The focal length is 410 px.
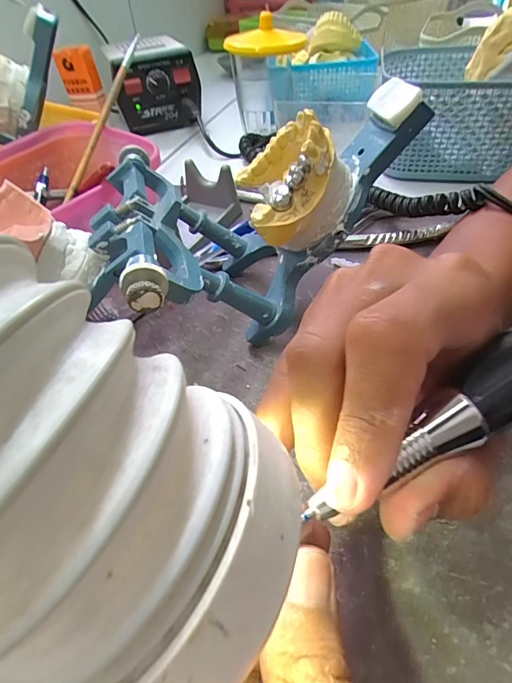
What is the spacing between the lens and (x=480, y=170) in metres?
0.357

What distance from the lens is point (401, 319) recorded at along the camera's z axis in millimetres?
98

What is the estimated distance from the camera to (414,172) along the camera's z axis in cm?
37.3

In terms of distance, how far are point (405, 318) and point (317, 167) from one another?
12.3 cm

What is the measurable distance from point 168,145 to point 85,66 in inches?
4.89

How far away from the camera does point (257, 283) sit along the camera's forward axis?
285 mm

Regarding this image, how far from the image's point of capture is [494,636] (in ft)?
0.456

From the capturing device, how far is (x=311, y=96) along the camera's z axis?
487 mm

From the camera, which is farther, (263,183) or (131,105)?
(131,105)

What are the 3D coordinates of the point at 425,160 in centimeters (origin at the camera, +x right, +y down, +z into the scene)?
(15.1, -16.1, 36.1)

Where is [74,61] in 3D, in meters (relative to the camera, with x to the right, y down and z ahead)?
(-0.200, -0.308, 0.446)

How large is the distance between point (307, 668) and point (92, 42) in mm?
741

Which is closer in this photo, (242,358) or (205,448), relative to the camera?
(205,448)

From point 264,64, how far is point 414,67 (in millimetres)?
171

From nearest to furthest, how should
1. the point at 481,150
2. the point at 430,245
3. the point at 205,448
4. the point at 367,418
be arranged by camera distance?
the point at 205,448
the point at 367,418
the point at 430,245
the point at 481,150

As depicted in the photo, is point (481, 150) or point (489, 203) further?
point (481, 150)

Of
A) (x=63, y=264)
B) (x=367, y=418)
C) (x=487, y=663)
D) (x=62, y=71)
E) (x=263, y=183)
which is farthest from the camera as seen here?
(x=62, y=71)

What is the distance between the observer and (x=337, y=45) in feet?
1.644

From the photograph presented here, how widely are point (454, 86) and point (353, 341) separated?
0.317 m

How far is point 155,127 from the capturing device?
0.521 m

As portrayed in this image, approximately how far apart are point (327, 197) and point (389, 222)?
0.490 feet

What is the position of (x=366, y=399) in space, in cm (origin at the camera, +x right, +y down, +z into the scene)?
(2.7, 1.4, 9.9)

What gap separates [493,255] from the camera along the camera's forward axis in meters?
0.214
